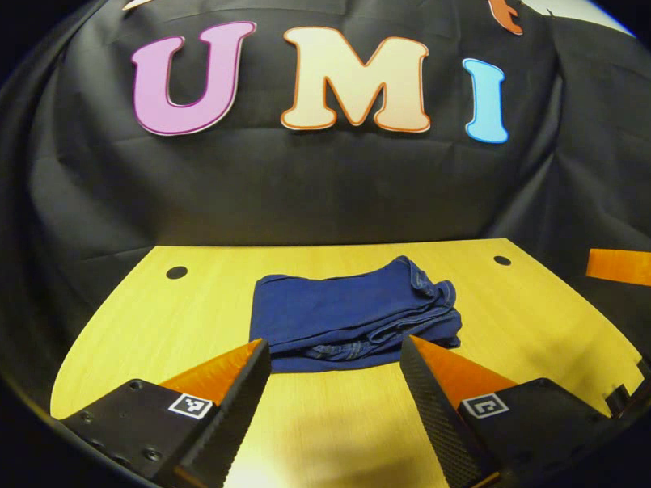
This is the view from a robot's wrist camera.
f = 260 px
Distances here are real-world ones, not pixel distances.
Tell me how far it is between the spot at (383, 177) and the spot at (484, 326).
about 41.6 cm
Relative to the camera, is the spot at (484, 326) nearer than the spot at (383, 177)? Answer yes or no.
yes
Report the depth value at the spot at (151, 183).
about 52.3 cm
Depth to the spot at (303, 75), please.
about 41.7 cm
